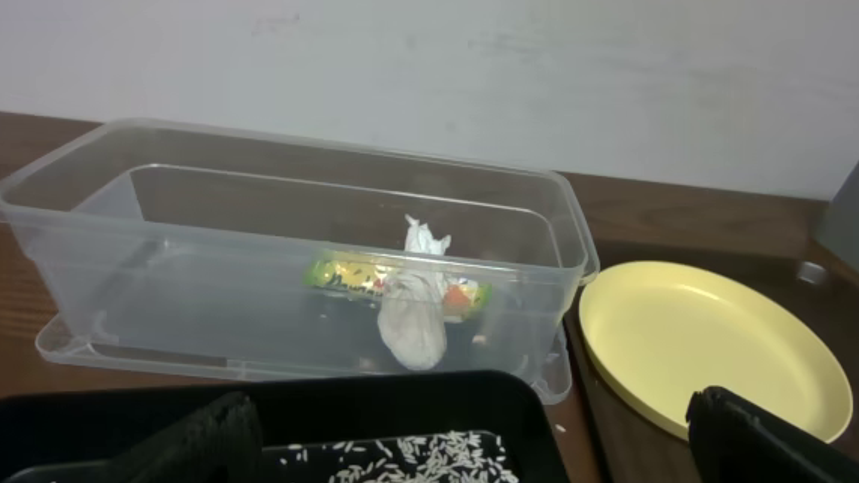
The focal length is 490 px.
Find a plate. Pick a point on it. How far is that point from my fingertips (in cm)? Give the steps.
Where the fingertips would meet: pixel (466, 416), depth ≈ 9.5 cm
Plate: pixel (686, 331), depth ≈ 37.8 cm
Ahead = object depth − fingertip depth = 37.8 − 9.5 = 28.3 cm
Right of the fingertips ≈ 16.8 cm
Down from the fingertips ≈ 3.5 cm
Total distance = √(ahead² + right² + down²) = √(28.3² + 16.8² + 3.5²) = 33.1 cm
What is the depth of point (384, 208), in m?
0.377
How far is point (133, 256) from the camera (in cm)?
25.2
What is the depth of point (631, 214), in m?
0.551
